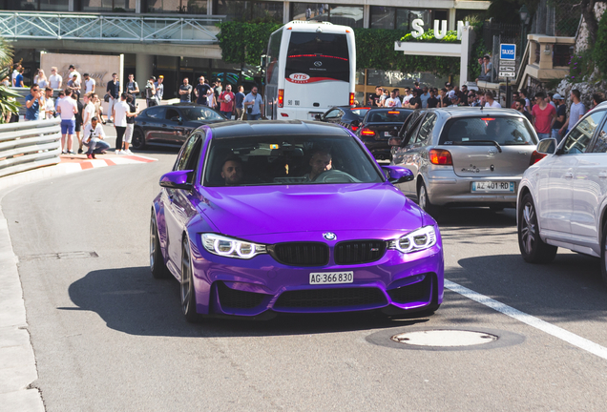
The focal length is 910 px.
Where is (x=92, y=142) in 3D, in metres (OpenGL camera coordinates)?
(-5.87, 1.76, -25.22)

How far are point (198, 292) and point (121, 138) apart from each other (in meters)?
21.7

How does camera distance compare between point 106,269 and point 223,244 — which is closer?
point 223,244

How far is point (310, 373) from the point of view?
5.48m

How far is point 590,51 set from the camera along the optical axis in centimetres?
2709

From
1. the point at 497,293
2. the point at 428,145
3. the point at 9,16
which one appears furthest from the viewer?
the point at 9,16

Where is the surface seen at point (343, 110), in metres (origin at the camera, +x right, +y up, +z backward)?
(1.09, 2.64, -25.02)

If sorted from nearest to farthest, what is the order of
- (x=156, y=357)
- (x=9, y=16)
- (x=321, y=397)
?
(x=321, y=397)
(x=156, y=357)
(x=9, y=16)

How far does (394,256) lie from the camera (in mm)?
6402

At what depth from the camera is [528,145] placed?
42.2ft

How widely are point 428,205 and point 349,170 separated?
5.60 meters

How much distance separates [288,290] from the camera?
629cm

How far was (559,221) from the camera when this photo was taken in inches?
352

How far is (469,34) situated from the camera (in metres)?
52.3

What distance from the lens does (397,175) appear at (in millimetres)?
7887

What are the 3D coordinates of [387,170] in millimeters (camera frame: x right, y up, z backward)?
(755, 320, -8125)

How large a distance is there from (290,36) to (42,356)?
25.3 m

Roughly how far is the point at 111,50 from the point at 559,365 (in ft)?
188

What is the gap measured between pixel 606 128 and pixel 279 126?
3.00 meters

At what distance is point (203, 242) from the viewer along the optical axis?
6469mm

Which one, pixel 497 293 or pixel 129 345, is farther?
pixel 497 293

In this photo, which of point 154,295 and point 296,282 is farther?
point 154,295

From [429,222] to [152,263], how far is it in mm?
3340
